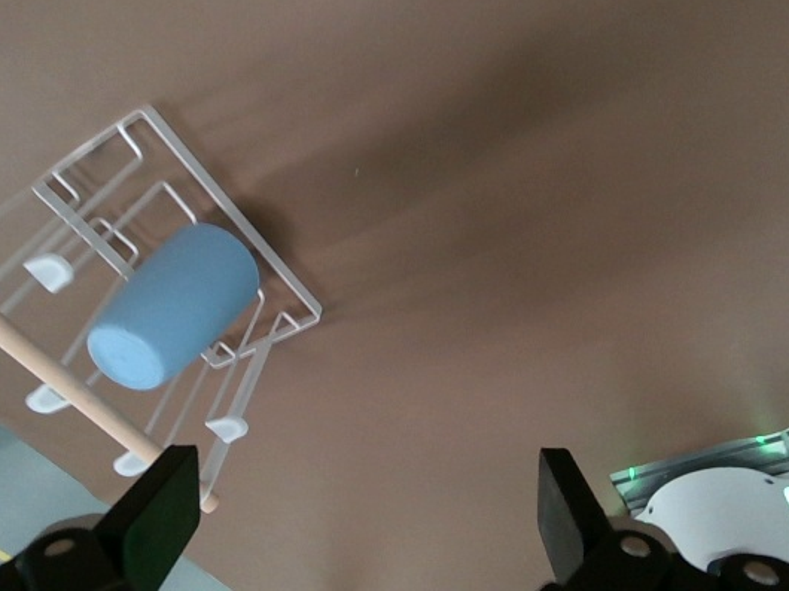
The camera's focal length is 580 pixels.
Operator: does the gripper need to shift left to line up with the wooden dowel at (39, 361)
Robot: Yes.
Operator: Looking at this frame, how far are the fingertips from the light-blue cup at (173, 308)? (in millimetres) Leave out the unit.
Robot: 255
Operator: how far forward along the gripper's pointing direction is the wooden dowel at (39, 361) relative to the finger tips
(in millimetres) Leave out the unit.
Robot: 176
